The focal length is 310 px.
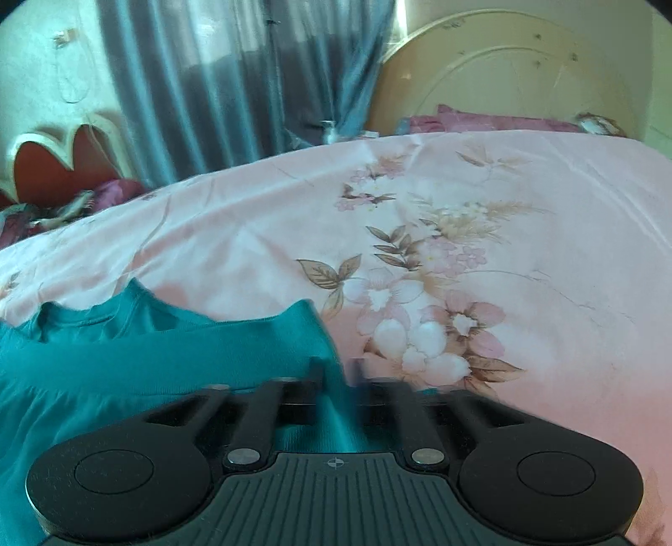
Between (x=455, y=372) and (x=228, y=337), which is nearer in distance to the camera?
(x=455, y=372)

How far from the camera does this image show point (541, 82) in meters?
1.061

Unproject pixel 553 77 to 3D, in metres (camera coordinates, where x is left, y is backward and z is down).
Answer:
(-1.111, -1.026, -1.093)

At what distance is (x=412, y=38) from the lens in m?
0.994

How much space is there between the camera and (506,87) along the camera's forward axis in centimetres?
111.3

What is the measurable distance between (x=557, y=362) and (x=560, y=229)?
138mm

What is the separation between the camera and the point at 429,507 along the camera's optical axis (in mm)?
43

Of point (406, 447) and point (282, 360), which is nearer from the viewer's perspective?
point (406, 447)

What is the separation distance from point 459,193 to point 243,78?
1224mm

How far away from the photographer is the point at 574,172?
0.284 m

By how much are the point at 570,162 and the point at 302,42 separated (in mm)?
1199

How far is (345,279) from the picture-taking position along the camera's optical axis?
0.217 meters

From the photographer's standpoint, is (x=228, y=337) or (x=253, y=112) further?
(x=253, y=112)

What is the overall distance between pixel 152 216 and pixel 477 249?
1.147 ft

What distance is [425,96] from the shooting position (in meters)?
1.185

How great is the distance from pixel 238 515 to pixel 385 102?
147.4cm

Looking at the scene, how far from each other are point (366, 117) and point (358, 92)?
12.0cm

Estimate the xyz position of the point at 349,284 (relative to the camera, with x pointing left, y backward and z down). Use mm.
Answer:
(-9, -214, -4)

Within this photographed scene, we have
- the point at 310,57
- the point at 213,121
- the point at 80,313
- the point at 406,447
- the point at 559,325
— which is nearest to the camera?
the point at 406,447

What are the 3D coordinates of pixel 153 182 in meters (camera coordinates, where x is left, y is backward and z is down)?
(0.929, -1.321, -0.542)

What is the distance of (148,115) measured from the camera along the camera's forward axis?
107.8cm

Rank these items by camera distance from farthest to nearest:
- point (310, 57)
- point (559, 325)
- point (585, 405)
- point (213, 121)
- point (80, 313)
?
point (213, 121) → point (310, 57) → point (80, 313) → point (559, 325) → point (585, 405)

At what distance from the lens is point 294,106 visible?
117.5cm
